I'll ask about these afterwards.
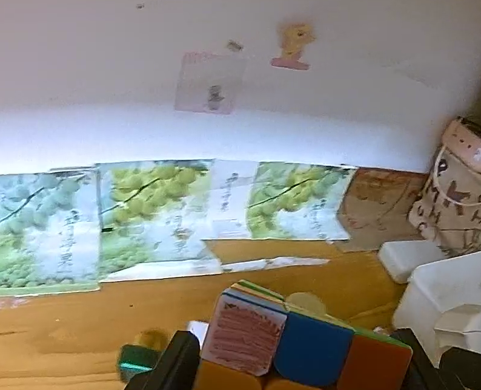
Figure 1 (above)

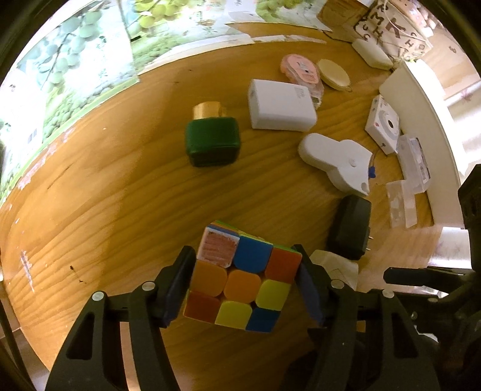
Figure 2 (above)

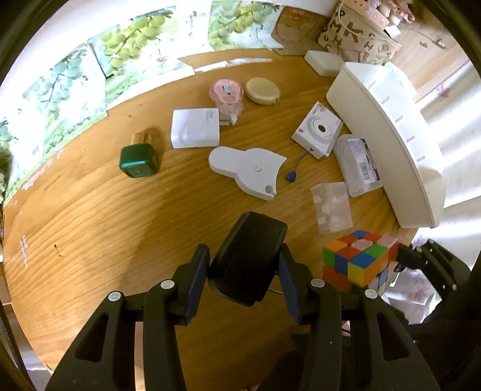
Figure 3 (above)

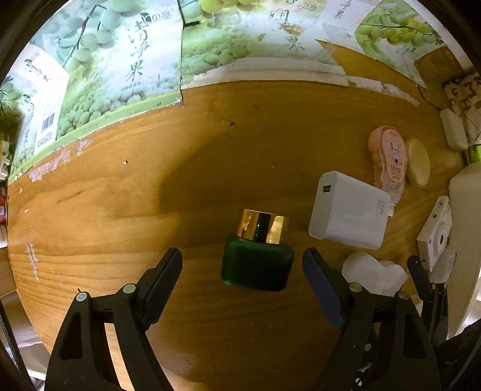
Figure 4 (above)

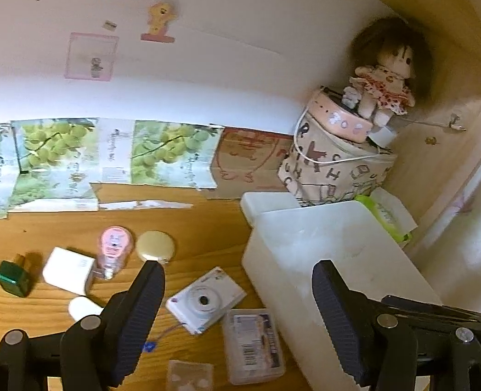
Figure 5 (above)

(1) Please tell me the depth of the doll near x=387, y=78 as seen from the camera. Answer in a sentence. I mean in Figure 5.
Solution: The depth of the doll near x=387, y=78 is 44.0 centimetres.
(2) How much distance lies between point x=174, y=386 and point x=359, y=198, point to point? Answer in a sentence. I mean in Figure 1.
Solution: Point x=359, y=198 lies at a distance from point x=174, y=386 of about 54.7 centimetres.
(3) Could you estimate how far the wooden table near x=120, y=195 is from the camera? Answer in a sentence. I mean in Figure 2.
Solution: Measured from the camera, the wooden table near x=120, y=195 is 13.4 centimetres away.
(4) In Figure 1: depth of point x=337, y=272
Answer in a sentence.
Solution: Seen from the camera, point x=337, y=272 lies at a depth of 49.1 centimetres.
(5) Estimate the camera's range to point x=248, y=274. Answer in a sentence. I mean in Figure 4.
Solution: The distance between the camera and point x=248, y=274 comes out to 8.9 centimetres.
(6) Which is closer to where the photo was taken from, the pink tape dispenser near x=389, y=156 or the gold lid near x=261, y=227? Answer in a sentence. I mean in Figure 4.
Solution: Checking the pink tape dispenser near x=389, y=156 against the gold lid near x=261, y=227, the one with less depth is the gold lid.
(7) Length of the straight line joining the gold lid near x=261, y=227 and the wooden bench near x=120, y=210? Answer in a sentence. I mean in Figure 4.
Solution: The Euclidean distance from the gold lid near x=261, y=227 to the wooden bench near x=120, y=210 measures 10.7 centimetres.
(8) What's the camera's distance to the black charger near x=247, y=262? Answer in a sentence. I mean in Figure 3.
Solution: The depth of the black charger near x=247, y=262 is 10.2 centimetres.
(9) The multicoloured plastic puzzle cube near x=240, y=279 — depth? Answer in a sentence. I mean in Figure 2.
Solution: The photo places the multicoloured plastic puzzle cube near x=240, y=279 at a depth of 8.8 centimetres.
